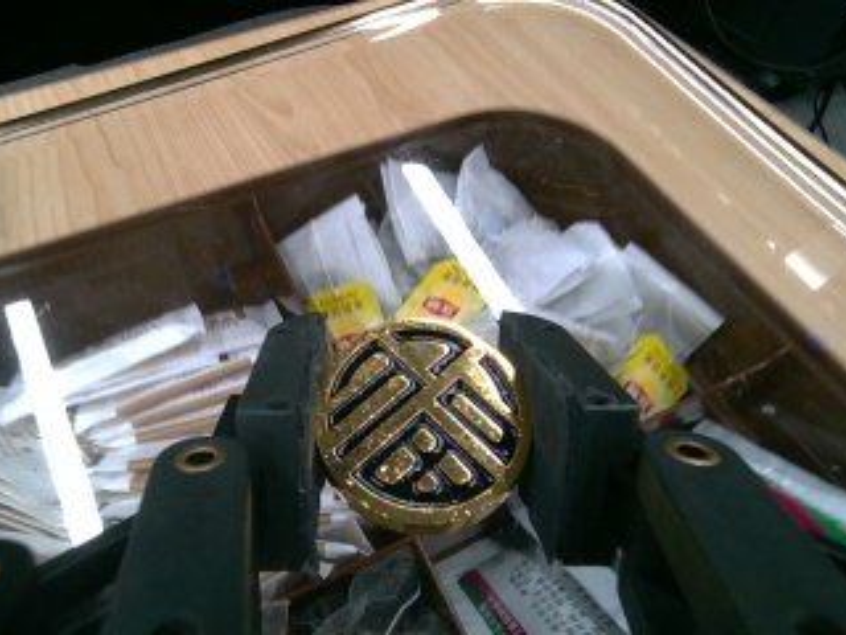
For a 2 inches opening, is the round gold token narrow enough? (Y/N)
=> Y
